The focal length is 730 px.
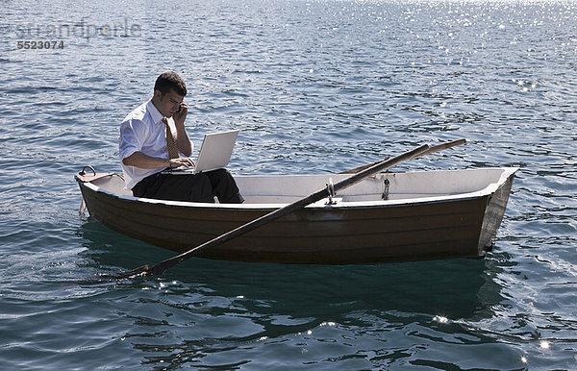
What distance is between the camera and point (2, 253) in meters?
8.56

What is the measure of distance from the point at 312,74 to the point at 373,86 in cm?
312

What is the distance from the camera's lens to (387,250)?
25.1 feet

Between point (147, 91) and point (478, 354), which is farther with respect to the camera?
point (147, 91)

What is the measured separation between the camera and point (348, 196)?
359 inches

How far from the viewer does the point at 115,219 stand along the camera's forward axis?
880cm

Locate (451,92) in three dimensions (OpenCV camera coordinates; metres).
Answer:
(4.60, -2.62, 20.52)

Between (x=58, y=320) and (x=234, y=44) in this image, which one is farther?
(x=234, y=44)

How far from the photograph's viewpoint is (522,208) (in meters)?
10.4

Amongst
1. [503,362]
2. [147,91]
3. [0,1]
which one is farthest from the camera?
[0,1]

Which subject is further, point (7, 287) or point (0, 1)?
point (0, 1)

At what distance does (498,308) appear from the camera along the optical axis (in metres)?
7.20

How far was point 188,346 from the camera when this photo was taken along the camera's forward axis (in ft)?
21.0

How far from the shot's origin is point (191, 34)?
39.8m

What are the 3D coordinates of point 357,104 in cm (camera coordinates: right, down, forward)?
(179, -212, 1895)

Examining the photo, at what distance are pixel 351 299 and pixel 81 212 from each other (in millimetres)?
4184

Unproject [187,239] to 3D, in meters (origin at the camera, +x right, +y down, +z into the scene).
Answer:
(-1.14, 0.61, 8.20)

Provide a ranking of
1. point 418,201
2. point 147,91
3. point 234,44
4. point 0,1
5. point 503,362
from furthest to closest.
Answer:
point 0,1 > point 234,44 > point 147,91 > point 418,201 > point 503,362

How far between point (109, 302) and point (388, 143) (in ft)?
28.0

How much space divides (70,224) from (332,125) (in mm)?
7942

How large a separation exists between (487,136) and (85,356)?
35.6 feet

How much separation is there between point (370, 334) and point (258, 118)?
10.9 m

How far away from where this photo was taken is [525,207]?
1048 centimetres
